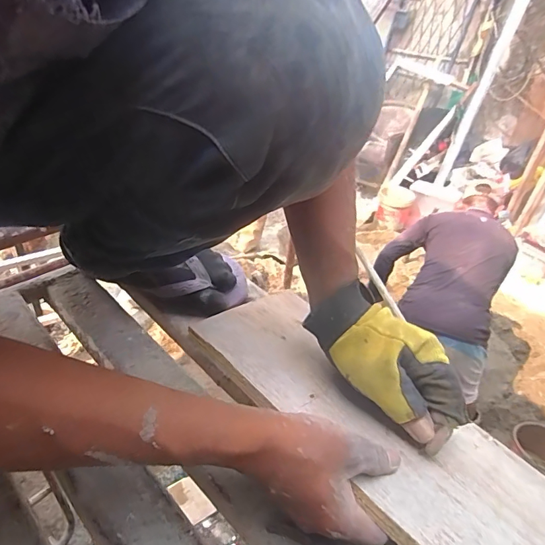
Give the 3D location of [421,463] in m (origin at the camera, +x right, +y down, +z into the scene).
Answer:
(0.120, 0.157, 0.347)

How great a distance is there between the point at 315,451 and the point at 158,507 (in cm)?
17.2

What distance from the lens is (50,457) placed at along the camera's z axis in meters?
0.232

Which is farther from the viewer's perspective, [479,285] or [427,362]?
[479,285]

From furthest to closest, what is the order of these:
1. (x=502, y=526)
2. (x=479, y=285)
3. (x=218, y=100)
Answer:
(x=479, y=285), (x=502, y=526), (x=218, y=100)

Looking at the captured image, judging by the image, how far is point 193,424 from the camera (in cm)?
27.0

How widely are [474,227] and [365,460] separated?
6.297ft

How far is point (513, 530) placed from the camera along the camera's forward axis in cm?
31.7

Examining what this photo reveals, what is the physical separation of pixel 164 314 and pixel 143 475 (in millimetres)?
230

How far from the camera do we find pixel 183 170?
0.270 metres

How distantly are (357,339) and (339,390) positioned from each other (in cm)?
6.4

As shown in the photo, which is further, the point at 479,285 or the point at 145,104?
the point at 479,285

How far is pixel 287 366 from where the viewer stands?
409 millimetres

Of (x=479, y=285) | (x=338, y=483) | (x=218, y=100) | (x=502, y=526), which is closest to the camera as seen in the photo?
(x=218, y=100)

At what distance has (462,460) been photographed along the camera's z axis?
36.5cm

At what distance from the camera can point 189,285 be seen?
56.3 centimetres

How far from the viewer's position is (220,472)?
15.00 inches

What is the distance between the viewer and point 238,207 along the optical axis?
0.284 metres

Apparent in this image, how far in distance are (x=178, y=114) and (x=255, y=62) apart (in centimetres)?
5.1

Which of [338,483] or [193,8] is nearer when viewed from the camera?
[193,8]

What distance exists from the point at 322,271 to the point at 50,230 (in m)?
0.540

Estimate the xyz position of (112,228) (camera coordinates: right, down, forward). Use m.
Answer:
(-0.147, -0.038, 0.390)

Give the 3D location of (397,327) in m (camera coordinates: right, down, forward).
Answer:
(0.101, 0.048, 0.362)
